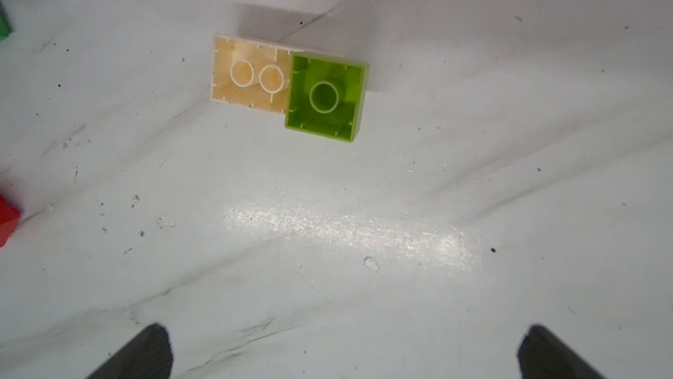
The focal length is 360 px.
1. Which side of the cream brick seen at [248, 74] do I put my fingers on to slide it farther from the gripper, right or left, in the camera view?
right
2. Looking through the wrist camera, on which side of the gripper would you find the cream brick seen at [248, 74]: left or right?
left
